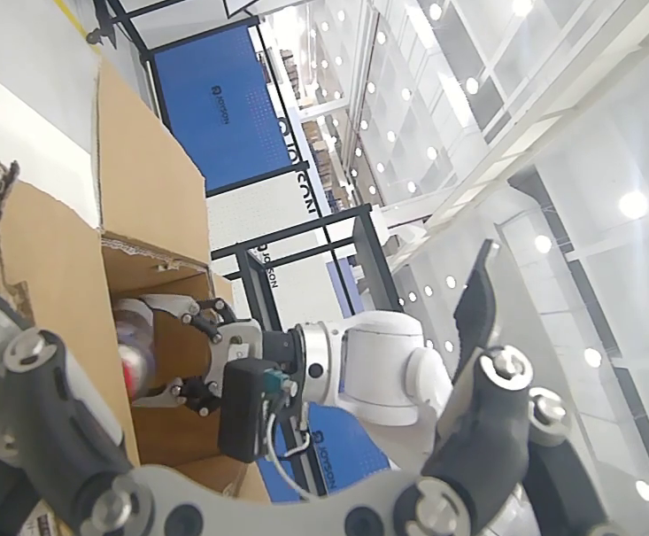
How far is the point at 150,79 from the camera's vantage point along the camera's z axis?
3.387 m

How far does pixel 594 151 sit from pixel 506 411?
5541 millimetres

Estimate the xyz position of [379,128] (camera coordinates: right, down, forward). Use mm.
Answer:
(721, -1827, 5510)

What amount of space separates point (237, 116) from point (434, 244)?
11.810 feet

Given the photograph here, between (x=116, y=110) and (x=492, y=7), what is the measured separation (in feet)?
17.187

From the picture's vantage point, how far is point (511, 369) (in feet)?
0.284

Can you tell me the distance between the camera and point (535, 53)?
4429mm

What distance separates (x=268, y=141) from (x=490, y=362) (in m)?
3.450

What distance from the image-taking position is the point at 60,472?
0.066 meters

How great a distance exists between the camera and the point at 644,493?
4.615 m

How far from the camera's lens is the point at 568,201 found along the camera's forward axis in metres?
4.832

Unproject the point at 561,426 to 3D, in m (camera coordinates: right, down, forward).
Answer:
(0.045, 0.030, 0.086)

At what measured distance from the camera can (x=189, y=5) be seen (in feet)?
10.216

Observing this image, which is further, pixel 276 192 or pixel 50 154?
pixel 276 192

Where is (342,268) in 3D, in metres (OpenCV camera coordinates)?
(0.133, 0.004, 3.362)

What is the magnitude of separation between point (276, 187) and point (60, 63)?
1.743 m

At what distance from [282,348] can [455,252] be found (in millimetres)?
5714

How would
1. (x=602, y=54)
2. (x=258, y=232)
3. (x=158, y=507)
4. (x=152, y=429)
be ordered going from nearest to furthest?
(x=158, y=507) → (x=152, y=429) → (x=258, y=232) → (x=602, y=54)

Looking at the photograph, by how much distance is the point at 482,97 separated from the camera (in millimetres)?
4915

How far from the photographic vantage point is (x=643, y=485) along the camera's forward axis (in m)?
4.628

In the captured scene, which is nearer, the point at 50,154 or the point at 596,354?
the point at 50,154

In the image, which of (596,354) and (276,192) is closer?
(276,192)

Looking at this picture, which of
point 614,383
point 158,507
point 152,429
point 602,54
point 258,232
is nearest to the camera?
point 158,507
